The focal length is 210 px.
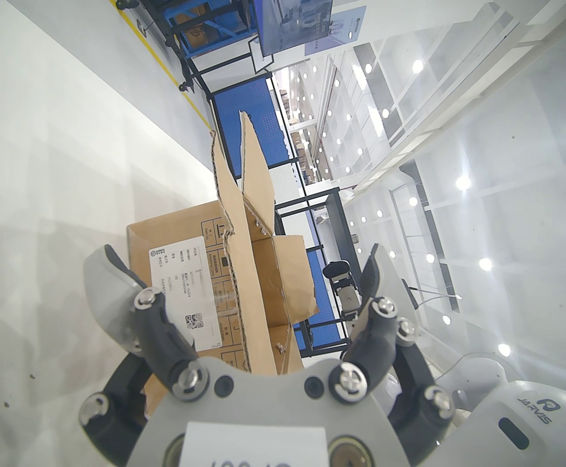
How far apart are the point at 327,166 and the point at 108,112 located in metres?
6.768

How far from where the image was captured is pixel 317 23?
7.168 ft

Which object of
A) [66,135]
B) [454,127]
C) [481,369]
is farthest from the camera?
[454,127]

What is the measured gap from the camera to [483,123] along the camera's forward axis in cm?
325.2

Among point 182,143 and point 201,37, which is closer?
point 182,143

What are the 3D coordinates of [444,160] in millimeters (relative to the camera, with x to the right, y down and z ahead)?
(3449, -1524, 4019)

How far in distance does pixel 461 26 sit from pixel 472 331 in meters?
5.496

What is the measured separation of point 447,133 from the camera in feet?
12.610

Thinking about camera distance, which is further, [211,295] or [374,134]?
[374,134]

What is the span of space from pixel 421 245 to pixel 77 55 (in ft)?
20.477

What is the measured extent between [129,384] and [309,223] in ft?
10.364

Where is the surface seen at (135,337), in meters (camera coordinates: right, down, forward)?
(-0.052, 0.039, 0.080)

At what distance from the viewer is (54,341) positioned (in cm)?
15.7

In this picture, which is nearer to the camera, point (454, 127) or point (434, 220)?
point (454, 127)

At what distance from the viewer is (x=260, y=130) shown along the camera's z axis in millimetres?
3320

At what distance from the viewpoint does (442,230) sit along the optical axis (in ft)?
14.458

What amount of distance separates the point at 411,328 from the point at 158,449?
8.9 cm

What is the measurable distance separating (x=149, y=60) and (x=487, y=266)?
5790mm

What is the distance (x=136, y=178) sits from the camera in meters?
0.315

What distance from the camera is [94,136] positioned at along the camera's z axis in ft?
0.822

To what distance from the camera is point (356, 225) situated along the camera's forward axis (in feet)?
22.573

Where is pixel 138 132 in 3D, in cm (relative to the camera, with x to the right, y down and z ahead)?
(-22.3, -17.8, 34.7)

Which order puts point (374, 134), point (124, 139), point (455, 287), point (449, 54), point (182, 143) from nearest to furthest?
point (124, 139) < point (182, 143) < point (449, 54) < point (455, 287) < point (374, 134)
